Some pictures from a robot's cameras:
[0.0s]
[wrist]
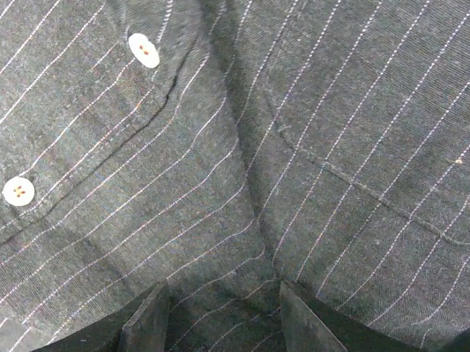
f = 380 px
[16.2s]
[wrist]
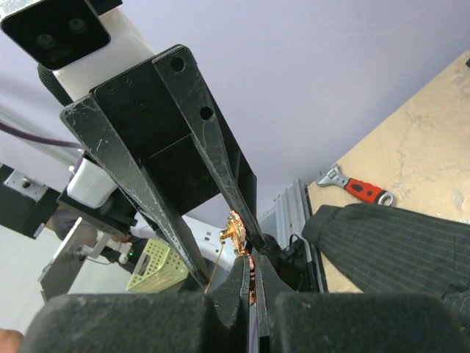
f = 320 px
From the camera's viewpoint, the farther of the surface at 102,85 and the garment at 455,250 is the garment at 455,250.
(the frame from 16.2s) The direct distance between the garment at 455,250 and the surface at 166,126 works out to 41 centimeters.
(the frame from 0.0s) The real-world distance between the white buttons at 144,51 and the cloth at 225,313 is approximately 10 centimeters.
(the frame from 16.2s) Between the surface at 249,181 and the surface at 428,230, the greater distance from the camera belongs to the surface at 428,230.
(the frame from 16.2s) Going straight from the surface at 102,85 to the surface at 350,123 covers 64 centimeters.
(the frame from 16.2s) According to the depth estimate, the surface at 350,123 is 72 centimeters from the camera.
